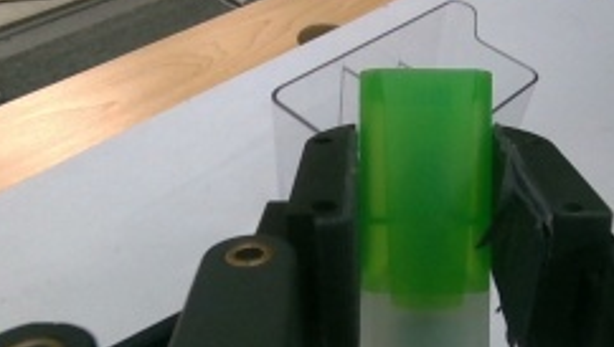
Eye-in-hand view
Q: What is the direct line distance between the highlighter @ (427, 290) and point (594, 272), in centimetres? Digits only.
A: 2.6
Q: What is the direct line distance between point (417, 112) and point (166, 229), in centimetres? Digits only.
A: 24.6
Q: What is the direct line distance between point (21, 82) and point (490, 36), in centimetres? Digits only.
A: 127.9
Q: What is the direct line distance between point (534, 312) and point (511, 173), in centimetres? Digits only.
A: 2.4
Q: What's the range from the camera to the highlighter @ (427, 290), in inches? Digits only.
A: 3.4
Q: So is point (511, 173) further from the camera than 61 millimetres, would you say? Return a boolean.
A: true
